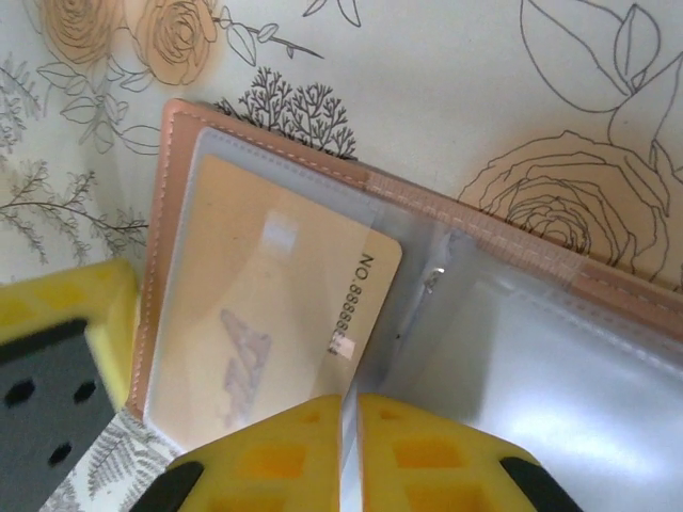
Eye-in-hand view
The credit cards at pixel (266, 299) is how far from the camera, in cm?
10.4 cm

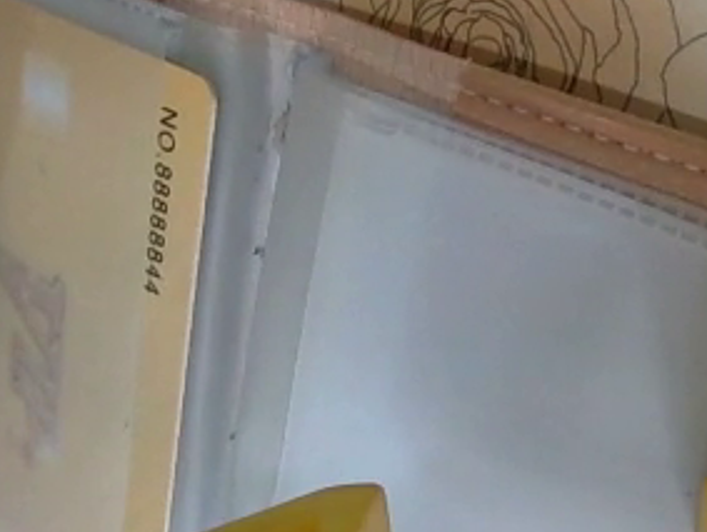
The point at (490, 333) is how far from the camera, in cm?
10.5 cm

